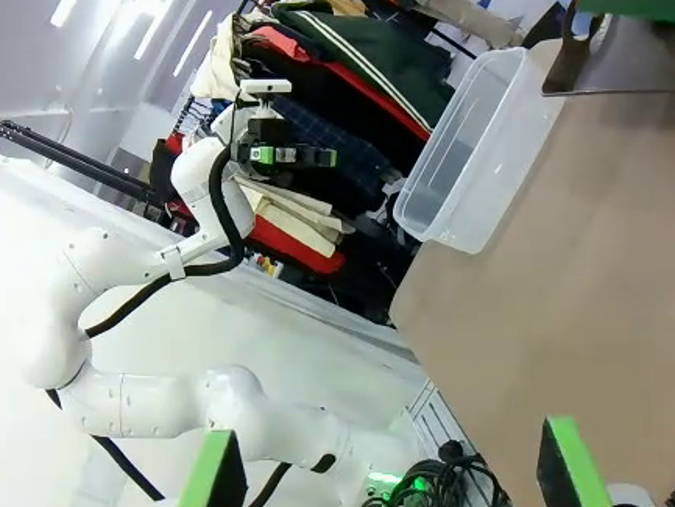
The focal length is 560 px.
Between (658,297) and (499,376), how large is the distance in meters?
0.241

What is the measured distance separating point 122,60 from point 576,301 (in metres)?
5.051

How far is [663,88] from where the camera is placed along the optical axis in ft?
1.598

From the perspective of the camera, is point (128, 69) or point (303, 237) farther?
point (128, 69)

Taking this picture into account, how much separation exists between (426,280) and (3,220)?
1581 mm

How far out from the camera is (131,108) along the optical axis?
6.113 meters

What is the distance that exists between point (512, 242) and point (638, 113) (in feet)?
0.845

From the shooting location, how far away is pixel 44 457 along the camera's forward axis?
2.009 metres

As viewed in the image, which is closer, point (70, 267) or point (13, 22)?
point (70, 267)

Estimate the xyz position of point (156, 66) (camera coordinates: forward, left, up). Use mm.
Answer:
(6325, 2206, 2261)

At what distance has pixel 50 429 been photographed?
6.511ft

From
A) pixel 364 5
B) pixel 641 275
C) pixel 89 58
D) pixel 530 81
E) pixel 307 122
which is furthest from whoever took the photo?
pixel 89 58

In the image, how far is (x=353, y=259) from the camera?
7.758ft

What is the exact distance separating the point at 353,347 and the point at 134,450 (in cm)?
95.4

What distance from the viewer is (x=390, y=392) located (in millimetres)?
2167

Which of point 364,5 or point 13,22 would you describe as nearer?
point 13,22

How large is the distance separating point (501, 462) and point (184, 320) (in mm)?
1562

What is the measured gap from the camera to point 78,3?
306.4 centimetres

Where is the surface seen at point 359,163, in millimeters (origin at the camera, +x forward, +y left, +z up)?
(1986, -75, 323)

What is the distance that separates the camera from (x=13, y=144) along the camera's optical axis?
7.037 ft

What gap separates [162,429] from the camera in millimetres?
864

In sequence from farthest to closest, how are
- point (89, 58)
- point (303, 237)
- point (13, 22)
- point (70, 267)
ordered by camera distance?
point (89, 58)
point (13, 22)
point (303, 237)
point (70, 267)

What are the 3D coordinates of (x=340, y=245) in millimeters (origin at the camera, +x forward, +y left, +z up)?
(2218, -12, 31)
